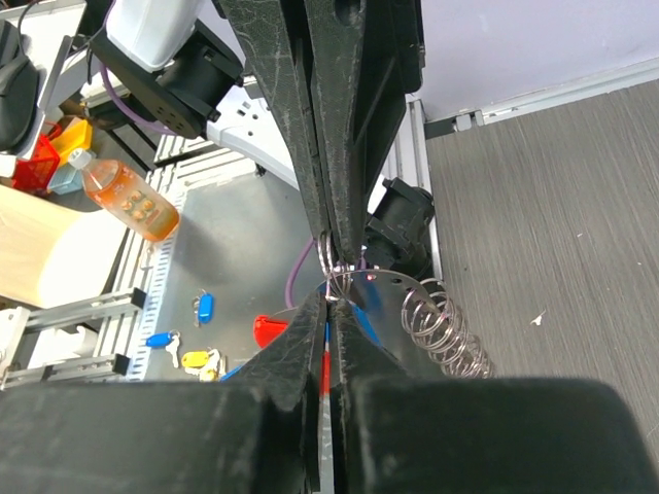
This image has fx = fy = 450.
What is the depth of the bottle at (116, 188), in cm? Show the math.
Physical size ≈ 20.4 cm
Opposite edges: (71, 154), (174, 231)
Size in pixels = sqrt((174 - 71)^2 + (231 - 154)^2) = 129 px
Depth = focal length * physical size / size in pixels = 450 * 20.4 / 129 = 71.2 cm
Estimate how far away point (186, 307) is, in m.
0.719
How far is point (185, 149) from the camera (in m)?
0.942
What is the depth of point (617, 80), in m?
0.633
